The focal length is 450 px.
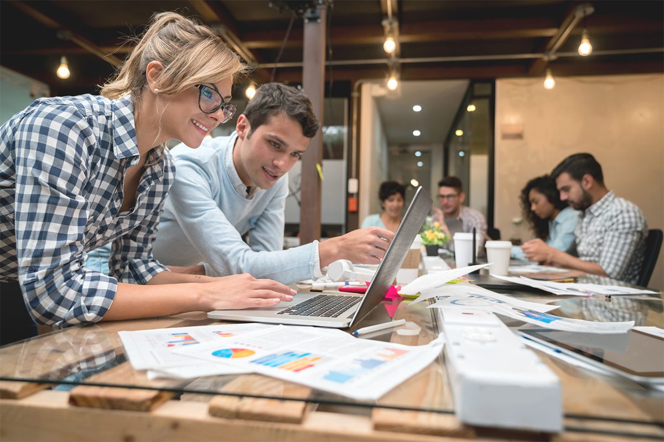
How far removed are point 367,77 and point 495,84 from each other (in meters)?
1.59

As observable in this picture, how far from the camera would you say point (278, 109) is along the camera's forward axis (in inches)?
63.2

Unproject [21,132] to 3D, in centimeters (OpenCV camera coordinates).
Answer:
(-56, -16, 81)

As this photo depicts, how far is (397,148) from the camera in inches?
364

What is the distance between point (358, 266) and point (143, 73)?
103 cm

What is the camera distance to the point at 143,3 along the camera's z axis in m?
4.28

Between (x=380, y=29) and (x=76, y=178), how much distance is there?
4376 millimetres

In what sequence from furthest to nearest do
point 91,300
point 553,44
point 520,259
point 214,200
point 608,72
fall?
point 608,72
point 553,44
point 520,259
point 214,200
point 91,300

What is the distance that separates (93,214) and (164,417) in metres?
0.70

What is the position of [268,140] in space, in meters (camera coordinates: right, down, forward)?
(-0.23, -0.29, 1.62)

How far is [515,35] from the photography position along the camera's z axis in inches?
176

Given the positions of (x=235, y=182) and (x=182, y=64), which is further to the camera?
(x=235, y=182)

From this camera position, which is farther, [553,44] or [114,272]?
[553,44]

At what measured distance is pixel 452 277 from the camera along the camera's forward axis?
1.01 meters

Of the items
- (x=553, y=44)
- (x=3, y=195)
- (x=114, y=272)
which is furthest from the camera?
(x=553, y=44)

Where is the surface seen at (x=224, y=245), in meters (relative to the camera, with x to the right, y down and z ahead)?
(-0.31, 0.07, 1.31)

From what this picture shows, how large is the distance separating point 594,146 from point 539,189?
6.42 feet

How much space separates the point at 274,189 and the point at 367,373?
4.64ft

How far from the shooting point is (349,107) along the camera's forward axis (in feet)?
19.0

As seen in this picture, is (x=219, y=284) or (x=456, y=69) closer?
(x=219, y=284)

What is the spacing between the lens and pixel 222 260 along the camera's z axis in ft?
4.39

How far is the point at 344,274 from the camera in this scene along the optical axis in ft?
4.61

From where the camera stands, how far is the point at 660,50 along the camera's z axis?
4.83 metres
